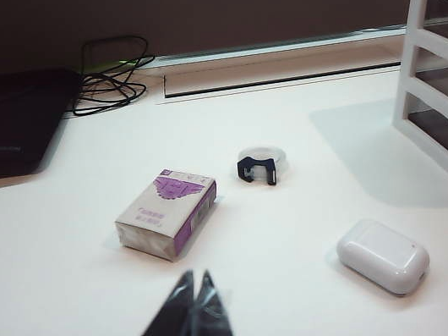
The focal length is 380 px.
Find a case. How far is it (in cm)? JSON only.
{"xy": [383, 256], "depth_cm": 25.4}
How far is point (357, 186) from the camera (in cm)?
35.2
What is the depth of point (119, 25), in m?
0.61
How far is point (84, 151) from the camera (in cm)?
44.7
